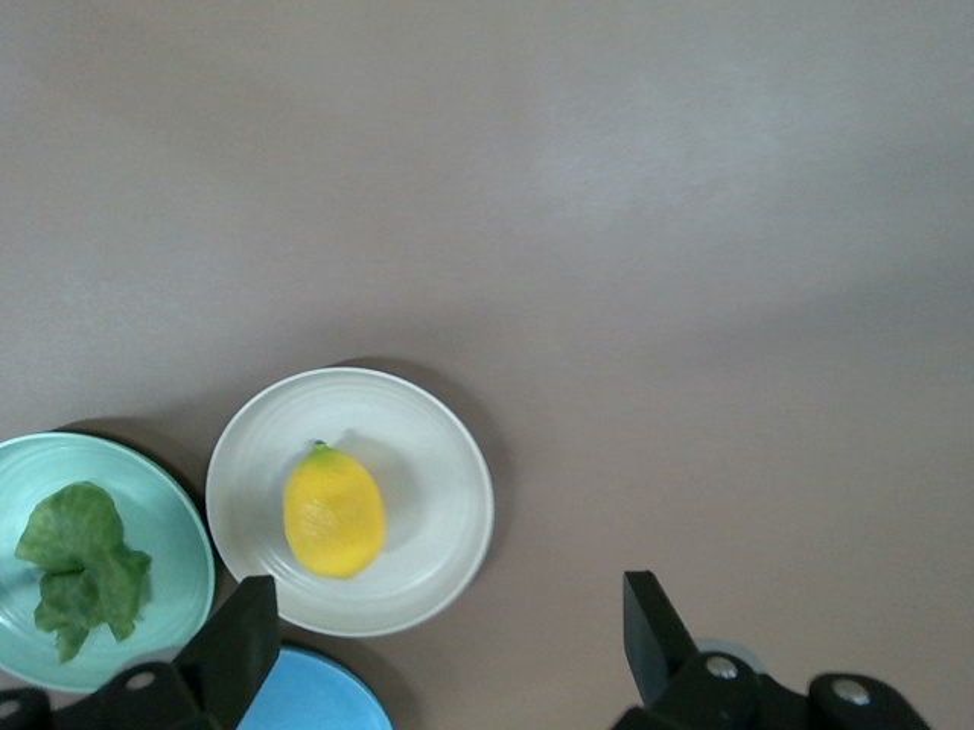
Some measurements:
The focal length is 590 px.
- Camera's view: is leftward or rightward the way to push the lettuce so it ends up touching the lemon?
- Rightward.
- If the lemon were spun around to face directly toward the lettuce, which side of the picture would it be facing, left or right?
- Left.
